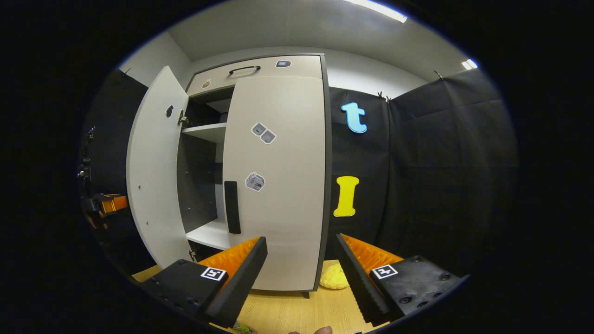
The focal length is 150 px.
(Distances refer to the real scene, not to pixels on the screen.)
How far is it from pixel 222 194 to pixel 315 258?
21.18 inches

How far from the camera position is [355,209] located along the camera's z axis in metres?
0.956

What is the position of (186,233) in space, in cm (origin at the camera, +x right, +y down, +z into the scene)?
(-41.9, 27.0, 39.5)

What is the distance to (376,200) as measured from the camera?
96.9cm

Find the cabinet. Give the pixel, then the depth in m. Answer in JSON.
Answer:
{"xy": [260, 176], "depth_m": 0.355}

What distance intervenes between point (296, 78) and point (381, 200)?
1.049 meters

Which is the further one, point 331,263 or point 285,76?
point 331,263

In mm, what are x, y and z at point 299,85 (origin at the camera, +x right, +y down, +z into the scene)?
(5, -277, 360)

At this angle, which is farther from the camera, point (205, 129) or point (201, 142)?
point (201, 142)

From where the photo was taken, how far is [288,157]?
0.357 meters

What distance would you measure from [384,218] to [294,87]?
1125 mm

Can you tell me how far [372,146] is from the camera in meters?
0.974

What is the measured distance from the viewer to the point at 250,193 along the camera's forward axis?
0.355 metres

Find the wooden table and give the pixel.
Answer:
[297,311]

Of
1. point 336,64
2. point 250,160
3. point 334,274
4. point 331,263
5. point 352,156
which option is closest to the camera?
point 250,160

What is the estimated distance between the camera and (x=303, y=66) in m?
0.371

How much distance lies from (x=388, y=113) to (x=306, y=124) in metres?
1.059

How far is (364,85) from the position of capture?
1.109m

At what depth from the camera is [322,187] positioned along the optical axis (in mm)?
358
